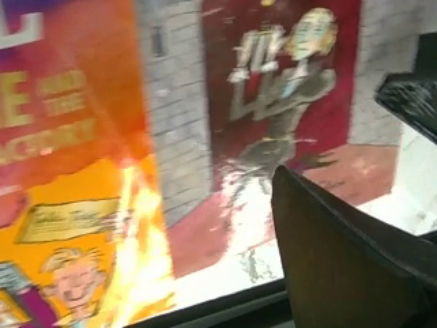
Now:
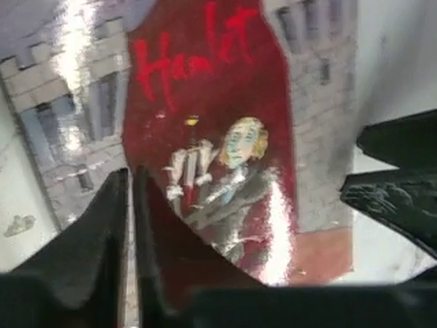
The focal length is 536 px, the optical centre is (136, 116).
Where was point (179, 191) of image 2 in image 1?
[244, 75]
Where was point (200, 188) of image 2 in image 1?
[264, 76]
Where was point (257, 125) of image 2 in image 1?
[329, 18]
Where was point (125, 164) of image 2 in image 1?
[198, 35]
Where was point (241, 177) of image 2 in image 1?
[304, 72]
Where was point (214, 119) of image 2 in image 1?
[289, 3]
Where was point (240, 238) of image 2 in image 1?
[293, 137]
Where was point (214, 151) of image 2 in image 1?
[283, 39]
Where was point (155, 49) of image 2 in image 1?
out of view
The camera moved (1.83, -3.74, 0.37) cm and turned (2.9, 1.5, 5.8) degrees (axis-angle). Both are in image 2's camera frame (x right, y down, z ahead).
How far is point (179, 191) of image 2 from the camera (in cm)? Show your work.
Same point in image 1: (244, 75)
Lens distortion: small
With the camera's turn undone = (244, 75) rotated by (-2.9, -1.5, -5.8) degrees = (226, 92)
Parallax in y = 92 - 191 = -99 px
Pixels from centre = 92 - 116 = -24 px
Depth = (focal length * move down - pixels from centre * move ahead) / parallax = (536 * (-3.74) - (-24) * 0.37) / (-99) = (-2004.64 - (-8.88)) / (-99) = -1995.76 / (-99) = 20.2 cm
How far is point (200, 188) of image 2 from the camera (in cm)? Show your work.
Same point in image 1: (264, 76)
Lens distortion: small
With the camera's turn undone = (264, 76) rotated by (-2.9, -1.5, -5.8) degrees = (246, 91)
Parallax in y = 91 - 188 = -97 px
Pixels from centre = 91 - 116 = -25 px
Depth = (focal length * move down - pixels from centre * move ahead) / parallax = (536 * (-3.74) - (-25) * 0.37) / (-97) = (-2004.64 - (-9.25)) / (-97) = -1995.39 / (-97) = 20.6 cm
